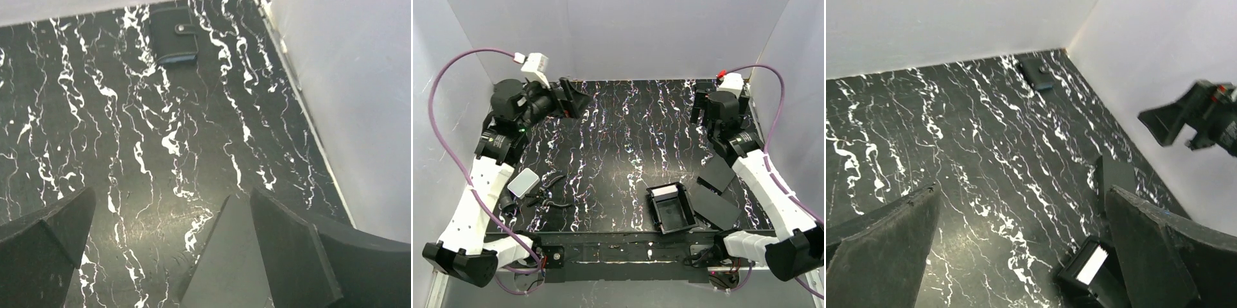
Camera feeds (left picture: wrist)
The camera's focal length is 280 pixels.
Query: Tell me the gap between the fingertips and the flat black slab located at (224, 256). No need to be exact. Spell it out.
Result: Two hundred sixty millimetres
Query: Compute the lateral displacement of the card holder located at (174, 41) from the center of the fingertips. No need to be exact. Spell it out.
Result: Four millimetres right
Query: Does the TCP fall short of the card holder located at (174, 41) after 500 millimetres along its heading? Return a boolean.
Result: False
